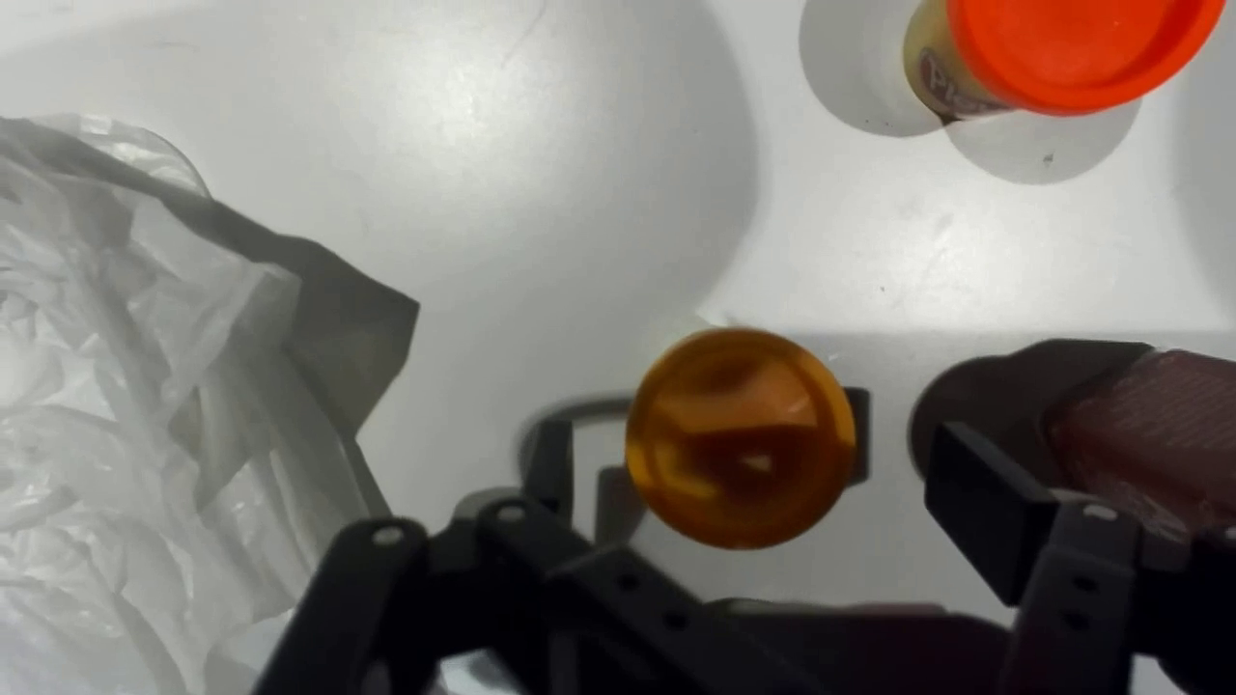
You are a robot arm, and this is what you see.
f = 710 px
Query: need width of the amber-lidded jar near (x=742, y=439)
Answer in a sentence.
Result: I'd estimate 5.2 cm.
